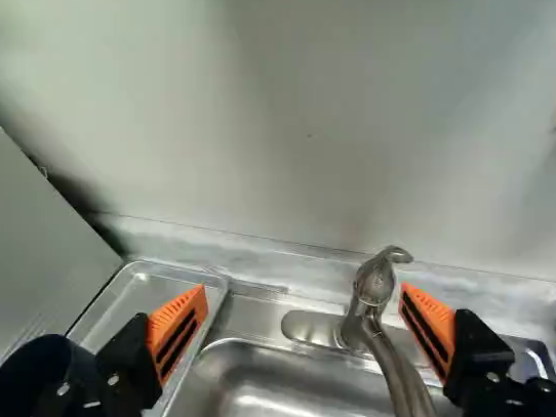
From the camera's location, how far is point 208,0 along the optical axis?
0.24m

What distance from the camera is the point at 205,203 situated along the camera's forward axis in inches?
17.07

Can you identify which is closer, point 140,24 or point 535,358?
point 140,24

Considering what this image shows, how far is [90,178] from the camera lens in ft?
1.55

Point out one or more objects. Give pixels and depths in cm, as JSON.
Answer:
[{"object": "tray", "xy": [153, 285], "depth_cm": 51.4}]

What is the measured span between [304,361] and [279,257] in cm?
18.1

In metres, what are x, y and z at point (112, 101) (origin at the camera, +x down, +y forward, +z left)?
(-0.135, 0.348, 0.211)

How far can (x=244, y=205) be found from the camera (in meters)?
0.41

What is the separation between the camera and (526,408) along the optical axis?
0.266 feet

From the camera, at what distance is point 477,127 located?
0.773 ft

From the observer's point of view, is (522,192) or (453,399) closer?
(453,399)

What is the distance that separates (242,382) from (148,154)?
480 mm

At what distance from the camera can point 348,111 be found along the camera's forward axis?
265mm

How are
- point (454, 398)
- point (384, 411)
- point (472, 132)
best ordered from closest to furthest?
point (454, 398) → point (472, 132) → point (384, 411)

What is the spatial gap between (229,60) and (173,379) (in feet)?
1.43

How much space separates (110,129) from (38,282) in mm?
246

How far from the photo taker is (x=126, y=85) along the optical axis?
12.86 inches

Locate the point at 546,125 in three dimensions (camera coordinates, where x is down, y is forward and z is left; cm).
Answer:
(-8.0, 21.5, -25.5)
